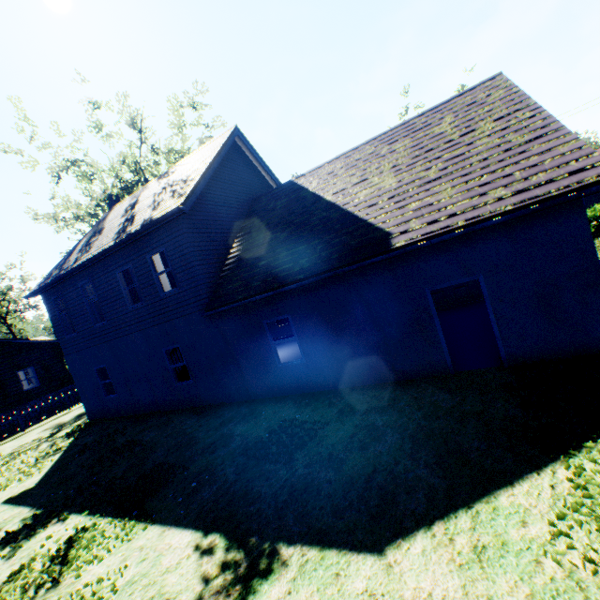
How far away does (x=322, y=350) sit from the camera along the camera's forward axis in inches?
352

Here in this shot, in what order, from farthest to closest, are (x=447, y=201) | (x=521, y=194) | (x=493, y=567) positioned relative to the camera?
(x=447, y=201)
(x=521, y=194)
(x=493, y=567)

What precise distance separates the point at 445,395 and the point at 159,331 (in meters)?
10.1

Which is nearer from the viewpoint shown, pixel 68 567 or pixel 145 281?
pixel 68 567

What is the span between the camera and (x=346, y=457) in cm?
566

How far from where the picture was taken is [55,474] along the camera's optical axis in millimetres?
9523

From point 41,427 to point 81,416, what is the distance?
9.14ft

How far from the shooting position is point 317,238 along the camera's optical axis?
30.7 feet

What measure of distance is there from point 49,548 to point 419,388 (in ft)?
27.3

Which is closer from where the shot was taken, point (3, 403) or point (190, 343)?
point (190, 343)

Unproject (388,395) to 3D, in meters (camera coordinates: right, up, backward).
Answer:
(2.23, -2.39, -7.54)

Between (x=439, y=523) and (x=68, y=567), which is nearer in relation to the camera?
(x=439, y=523)

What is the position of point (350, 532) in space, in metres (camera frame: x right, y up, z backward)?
(0.68, -3.13, -4.05)

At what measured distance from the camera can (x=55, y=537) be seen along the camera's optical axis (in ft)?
20.2

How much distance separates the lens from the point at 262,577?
3809 millimetres

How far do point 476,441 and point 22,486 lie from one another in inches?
515

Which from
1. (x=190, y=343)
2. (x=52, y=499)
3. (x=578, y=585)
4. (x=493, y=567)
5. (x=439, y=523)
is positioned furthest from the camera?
(x=190, y=343)

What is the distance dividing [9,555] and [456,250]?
11.4 meters

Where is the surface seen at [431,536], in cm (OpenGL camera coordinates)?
(159, -286, -362)

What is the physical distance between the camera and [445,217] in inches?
275

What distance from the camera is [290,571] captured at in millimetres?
3777

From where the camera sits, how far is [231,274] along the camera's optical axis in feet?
35.7

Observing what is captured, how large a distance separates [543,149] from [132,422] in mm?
16109
